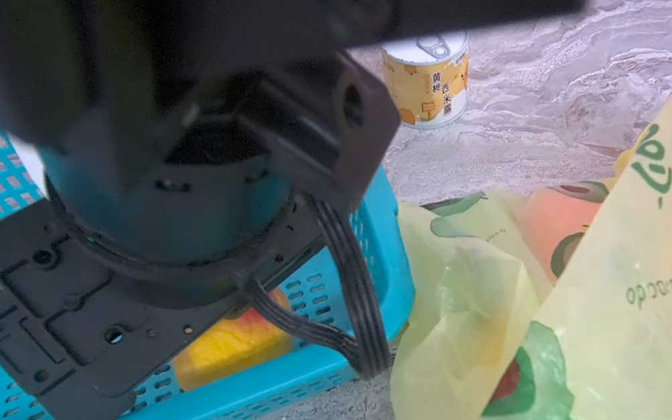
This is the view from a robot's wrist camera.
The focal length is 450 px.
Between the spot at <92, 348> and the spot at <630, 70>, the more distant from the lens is the spot at <630, 70>.
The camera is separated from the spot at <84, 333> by 16.9 cm.
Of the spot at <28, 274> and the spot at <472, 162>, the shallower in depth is the spot at <28, 274>.
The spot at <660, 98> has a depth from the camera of 36.9 cm.
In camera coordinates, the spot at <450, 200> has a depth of 34.6 cm.
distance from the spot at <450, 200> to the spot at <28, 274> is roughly 25.8 cm
